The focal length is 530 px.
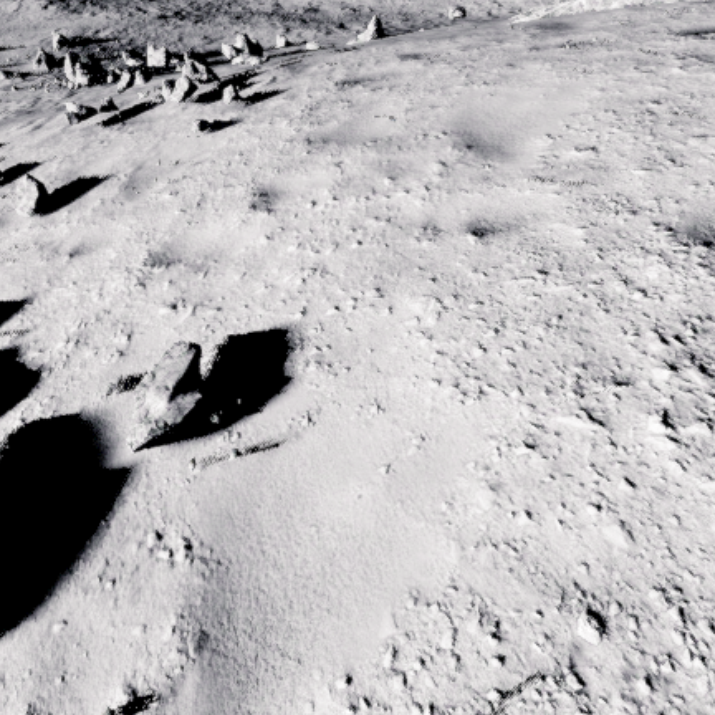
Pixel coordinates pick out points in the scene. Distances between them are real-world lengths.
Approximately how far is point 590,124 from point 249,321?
10.2ft

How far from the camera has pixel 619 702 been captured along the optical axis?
1525mm

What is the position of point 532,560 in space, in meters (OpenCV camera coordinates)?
(0.66, 0.76, 1.92)

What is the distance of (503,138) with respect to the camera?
4.51m

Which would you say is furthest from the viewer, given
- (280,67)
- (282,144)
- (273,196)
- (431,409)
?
(280,67)

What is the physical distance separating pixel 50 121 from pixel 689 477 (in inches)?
549

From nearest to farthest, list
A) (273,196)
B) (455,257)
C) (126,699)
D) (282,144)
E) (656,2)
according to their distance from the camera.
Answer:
(126,699) → (455,257) → (273,196) → (282,144) → (656,2)

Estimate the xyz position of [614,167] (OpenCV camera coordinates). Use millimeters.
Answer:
(1809, -1321, 3639)

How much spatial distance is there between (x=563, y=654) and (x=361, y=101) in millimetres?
6217

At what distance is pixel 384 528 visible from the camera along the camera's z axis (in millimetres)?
2222

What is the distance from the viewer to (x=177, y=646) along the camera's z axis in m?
2.15

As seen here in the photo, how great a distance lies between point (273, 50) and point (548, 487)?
38039 mm

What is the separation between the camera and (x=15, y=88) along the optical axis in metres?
28.9

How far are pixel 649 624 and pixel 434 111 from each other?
501 cm

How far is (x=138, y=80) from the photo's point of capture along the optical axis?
492 inches

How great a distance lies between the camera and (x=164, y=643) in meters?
2.17

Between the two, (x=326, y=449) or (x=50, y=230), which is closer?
(x=326, y=449)

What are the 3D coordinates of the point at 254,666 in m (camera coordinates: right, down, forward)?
(-0.38, 1.17, 1.99)

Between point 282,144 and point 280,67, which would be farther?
point 280,67

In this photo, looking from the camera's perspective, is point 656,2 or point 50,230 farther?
point 656,2

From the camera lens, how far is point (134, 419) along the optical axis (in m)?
2.91

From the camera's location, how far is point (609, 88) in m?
4.63

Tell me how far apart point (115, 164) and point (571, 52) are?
587 cm
